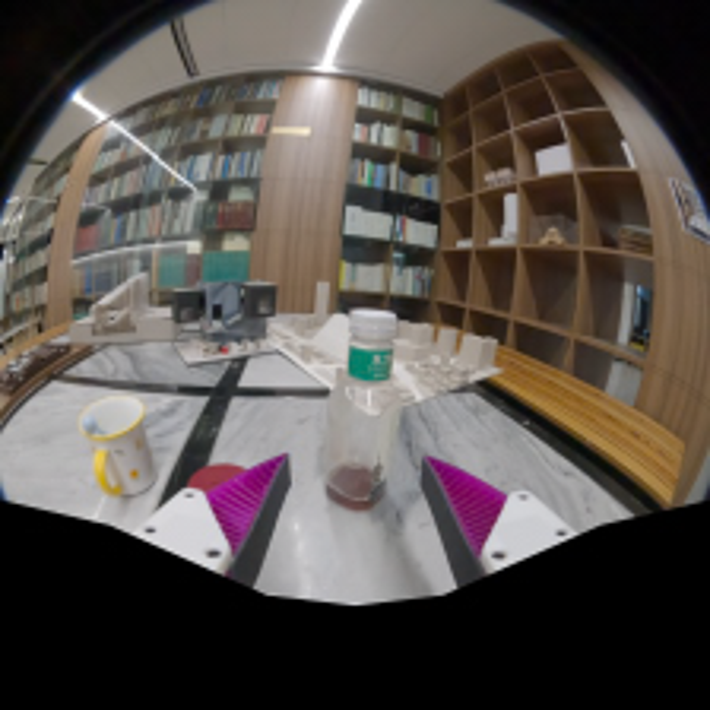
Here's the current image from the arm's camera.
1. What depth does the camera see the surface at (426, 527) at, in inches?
9.7 in.
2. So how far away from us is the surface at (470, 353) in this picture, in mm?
835 mm.
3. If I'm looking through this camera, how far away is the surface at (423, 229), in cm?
241.7 cm.
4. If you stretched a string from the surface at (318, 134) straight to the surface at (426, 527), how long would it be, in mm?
2808 mm.
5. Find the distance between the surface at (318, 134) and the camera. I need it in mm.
1931 mm.
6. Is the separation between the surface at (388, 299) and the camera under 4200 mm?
Yes.
